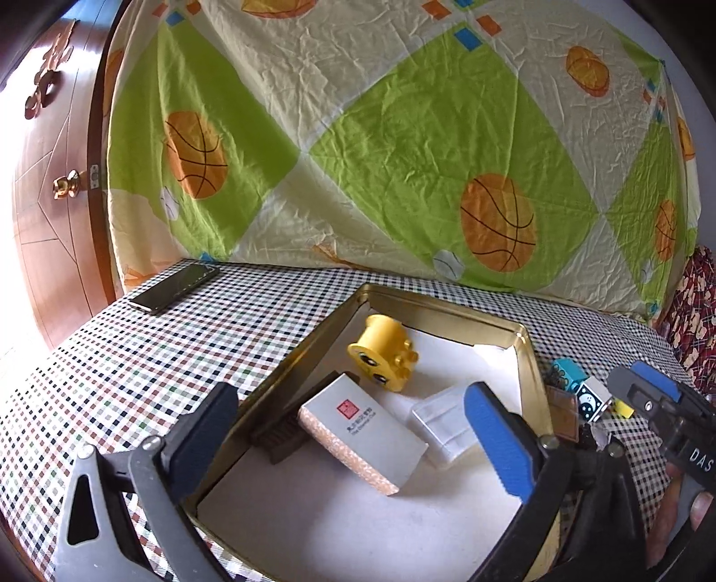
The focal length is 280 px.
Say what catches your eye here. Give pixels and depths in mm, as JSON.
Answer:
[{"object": "dark brick", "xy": [287, 425], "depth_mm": 170}]

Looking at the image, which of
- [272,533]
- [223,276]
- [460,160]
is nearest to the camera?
[272,533]

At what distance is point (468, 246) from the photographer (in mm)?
404

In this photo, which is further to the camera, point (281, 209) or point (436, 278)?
point (436, 278)

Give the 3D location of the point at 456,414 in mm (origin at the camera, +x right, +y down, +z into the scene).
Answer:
(80, 82, 185)

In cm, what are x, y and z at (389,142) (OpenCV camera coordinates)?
(5.7, -23.4, 33.9)

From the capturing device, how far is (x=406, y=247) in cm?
43.9

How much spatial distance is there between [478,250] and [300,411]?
1.242 ft

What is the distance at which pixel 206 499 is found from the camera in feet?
0.391

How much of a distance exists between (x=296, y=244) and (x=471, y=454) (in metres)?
0.393

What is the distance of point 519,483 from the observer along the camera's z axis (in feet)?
0.186

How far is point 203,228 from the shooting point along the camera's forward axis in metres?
0.415

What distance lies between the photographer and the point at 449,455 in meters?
0.157

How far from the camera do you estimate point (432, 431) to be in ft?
0.564

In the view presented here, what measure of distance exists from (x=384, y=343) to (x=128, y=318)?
0.340 meters

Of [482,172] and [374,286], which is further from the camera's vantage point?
[482,172]

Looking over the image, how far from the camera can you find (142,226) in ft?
1.415

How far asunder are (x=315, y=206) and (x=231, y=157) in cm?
16.6
